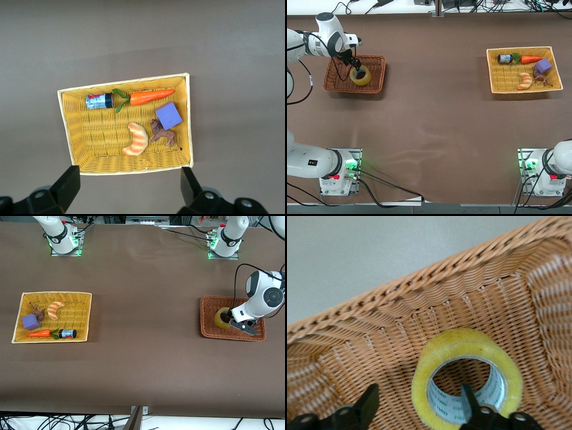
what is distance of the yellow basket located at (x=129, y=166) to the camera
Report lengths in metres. 0.565 metres
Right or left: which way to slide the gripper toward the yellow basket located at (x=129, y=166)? left
